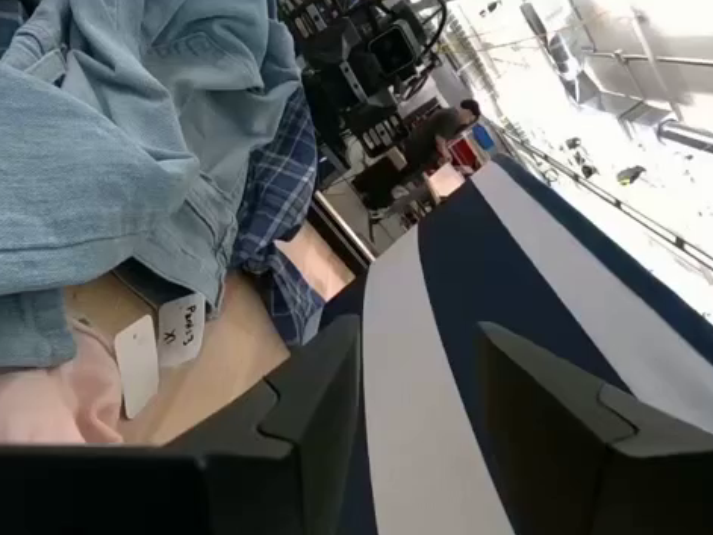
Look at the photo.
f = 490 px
I need the actual distance from the white paper tag near column 182, row 328 to the light grey-blue garment near column 15, row 161, not the on-screen one. [millimetres] ~154mm.
Give the depth of the white paper tag near column 182, row 328 relative to the camera. [millimetres] ~318mm.
Does point column 150, row 141 or the light grey-blue garment near column 15, row 161 sit farther from the camera? Point column 150, row 141.
am i right that point column 3, row 253 is further from camera than point column 227, row 464 Yep.
Estimate depth: point column 689, row 406. [millimetres] ~175mm.
I'd like to know the distance between point column 689, row 406 and point column 554, row 279. [millimetres] ~95mm.
Now find how far point column 579, row 488 is from point column 227, row 464. [millimetres] ~46mm.
What distance separates point column 579, row 488 from the camera in millimetres? ~61mm.
